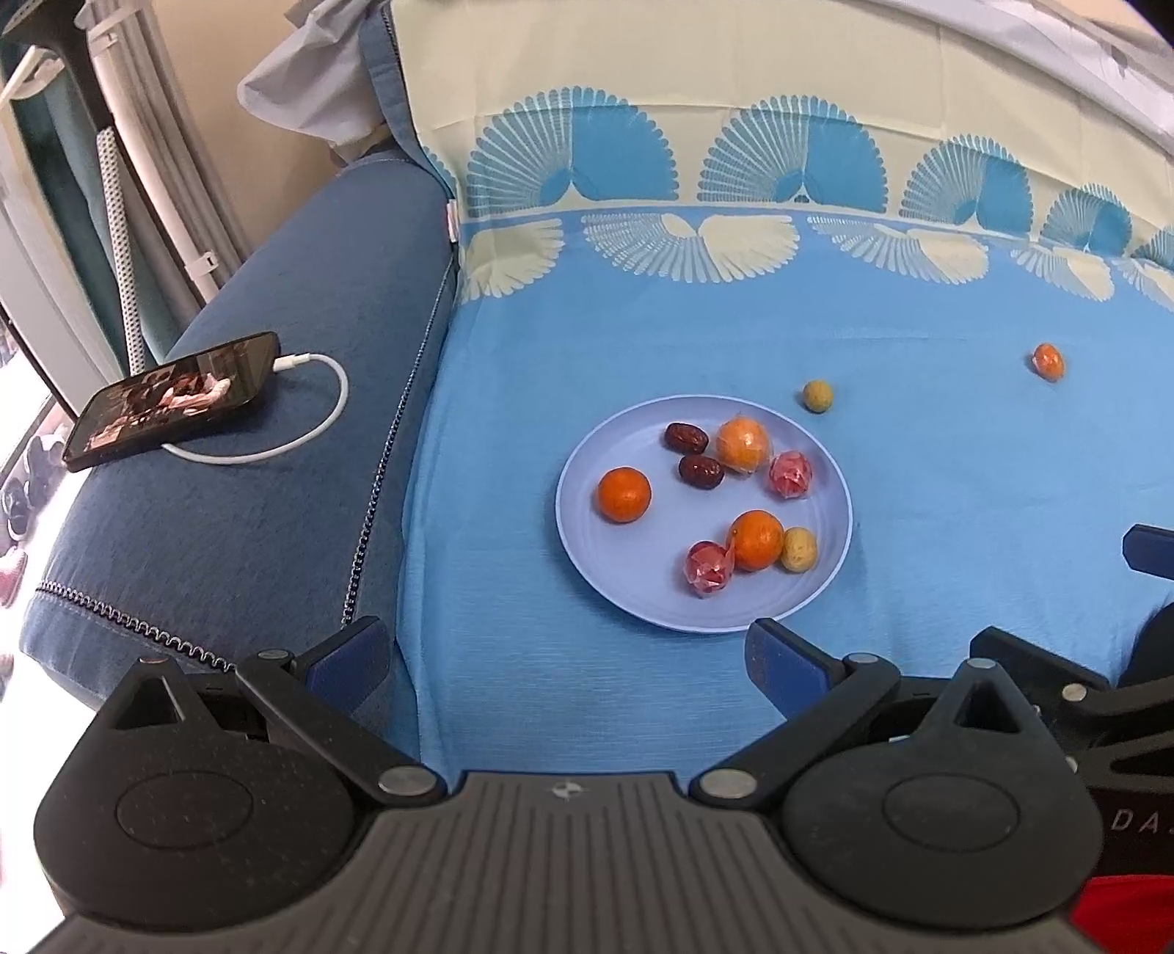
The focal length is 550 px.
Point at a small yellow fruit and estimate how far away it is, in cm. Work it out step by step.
Location: (799, 549)
Opposite edges: (795, 573), (804, 527)
Apparent size = sqrt((804 - 795)**2 + (573 - 527)**2) = 47 px
Actual size ~ 2.9 cm
Distance = focal length * actual size / apparent size = 550 * 2.9 / 47 = 33.9 cm
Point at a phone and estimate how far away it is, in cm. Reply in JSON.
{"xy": [172, 400], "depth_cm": 25.6}
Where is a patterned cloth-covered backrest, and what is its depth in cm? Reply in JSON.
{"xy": [734, 147], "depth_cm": 55.9}
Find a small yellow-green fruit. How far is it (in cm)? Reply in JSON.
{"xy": [817, 396], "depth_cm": 40.8}
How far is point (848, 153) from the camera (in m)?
0.544
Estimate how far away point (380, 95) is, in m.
0.517
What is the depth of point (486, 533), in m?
0.374
